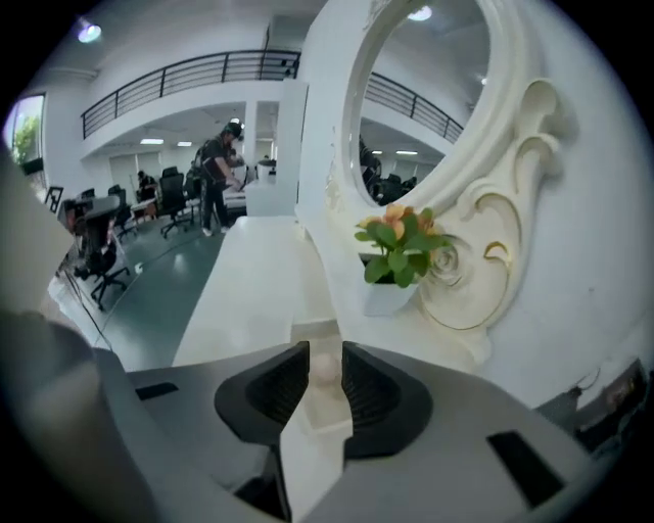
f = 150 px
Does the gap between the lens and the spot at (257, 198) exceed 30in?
Yes
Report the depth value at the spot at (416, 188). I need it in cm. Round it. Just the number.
20
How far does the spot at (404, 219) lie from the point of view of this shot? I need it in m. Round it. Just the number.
0.15
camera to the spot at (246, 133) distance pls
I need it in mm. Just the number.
2433
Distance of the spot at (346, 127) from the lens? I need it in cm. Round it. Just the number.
41
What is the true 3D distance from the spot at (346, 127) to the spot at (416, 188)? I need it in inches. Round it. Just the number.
16
